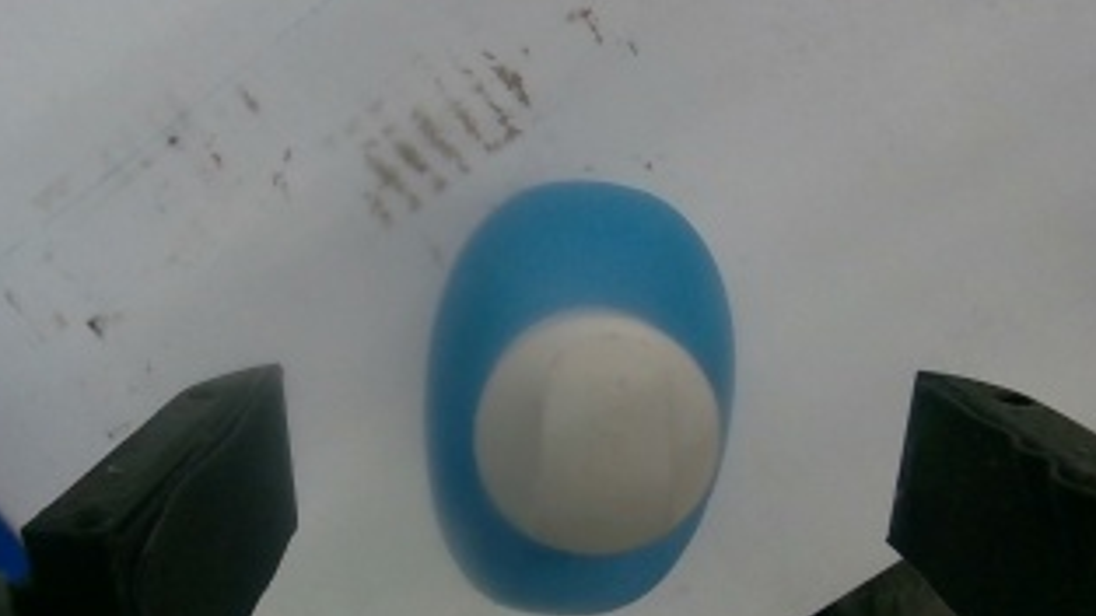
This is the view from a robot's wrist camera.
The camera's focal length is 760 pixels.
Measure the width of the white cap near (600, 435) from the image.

My estimate is 3.2 cm.

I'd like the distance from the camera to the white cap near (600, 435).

9.3 cm or so.

